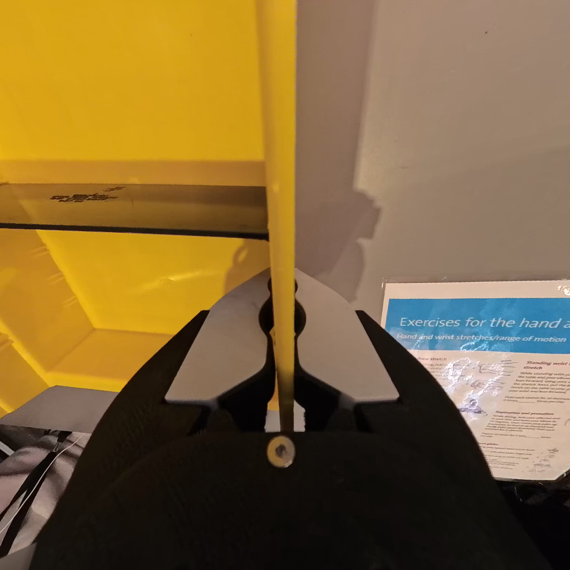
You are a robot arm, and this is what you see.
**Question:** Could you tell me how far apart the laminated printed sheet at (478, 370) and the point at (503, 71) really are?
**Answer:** 200 millimetres

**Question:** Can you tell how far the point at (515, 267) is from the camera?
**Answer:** 149 millimetres

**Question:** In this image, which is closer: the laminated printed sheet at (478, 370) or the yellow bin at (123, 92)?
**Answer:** the yellow bin

